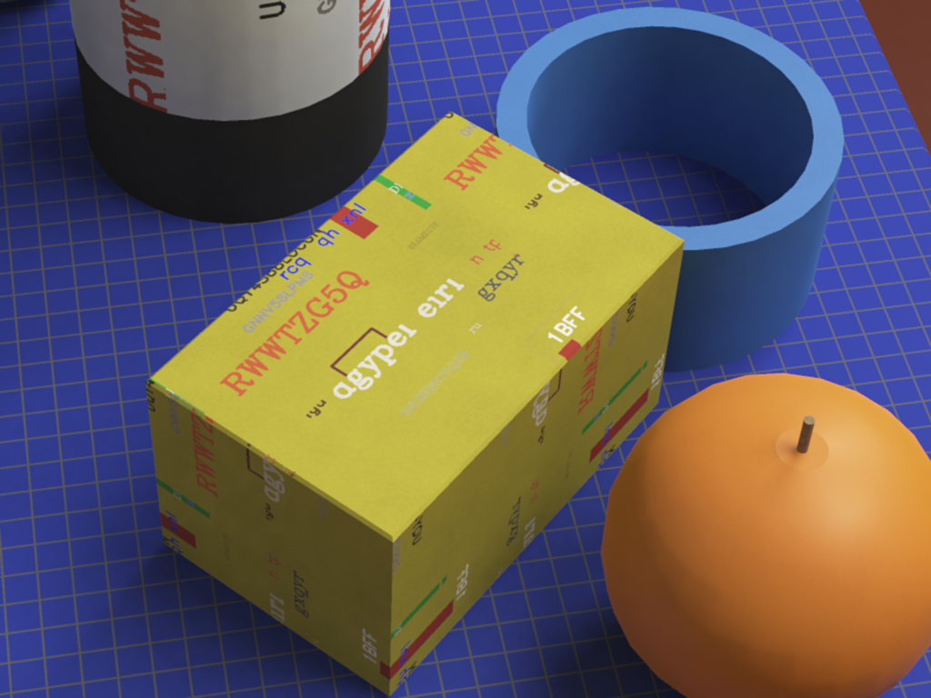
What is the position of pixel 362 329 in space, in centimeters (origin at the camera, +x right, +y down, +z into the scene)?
(-2.4, -0.5, 51.9)

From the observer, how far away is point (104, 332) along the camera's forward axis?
1.966 feet

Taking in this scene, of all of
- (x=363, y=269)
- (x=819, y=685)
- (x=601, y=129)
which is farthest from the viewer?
(x=601, y=129)

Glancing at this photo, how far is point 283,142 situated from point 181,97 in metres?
0.032

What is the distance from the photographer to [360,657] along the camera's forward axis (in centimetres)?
52.5

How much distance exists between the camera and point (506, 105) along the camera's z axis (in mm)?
592

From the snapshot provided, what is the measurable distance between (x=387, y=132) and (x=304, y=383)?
0.162 metres

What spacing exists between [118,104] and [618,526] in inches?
7.72

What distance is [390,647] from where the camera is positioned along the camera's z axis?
1.681ft

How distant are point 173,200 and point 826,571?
0.233m

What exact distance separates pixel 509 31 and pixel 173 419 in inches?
8.74

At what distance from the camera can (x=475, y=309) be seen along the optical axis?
20.62 inches

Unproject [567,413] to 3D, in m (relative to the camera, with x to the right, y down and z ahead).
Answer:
(0.024, 0.015, 0.534)

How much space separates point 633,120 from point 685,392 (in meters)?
0.092

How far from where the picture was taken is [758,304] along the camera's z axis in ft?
1.926

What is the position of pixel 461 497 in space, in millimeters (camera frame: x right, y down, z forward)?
(-1, 33, 502)

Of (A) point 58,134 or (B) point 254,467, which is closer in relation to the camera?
(B) point 254,467

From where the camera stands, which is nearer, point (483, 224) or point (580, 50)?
point (483, 224)

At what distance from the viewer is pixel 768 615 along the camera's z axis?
478 mm

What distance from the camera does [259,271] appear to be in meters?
0.616

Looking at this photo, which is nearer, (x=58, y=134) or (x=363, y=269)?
(x=363, y=269)

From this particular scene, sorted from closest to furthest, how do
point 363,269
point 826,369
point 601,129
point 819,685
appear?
point 819,685
point 363,269
point 826,369
point 601,129

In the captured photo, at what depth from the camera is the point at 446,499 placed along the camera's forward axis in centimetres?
49.5
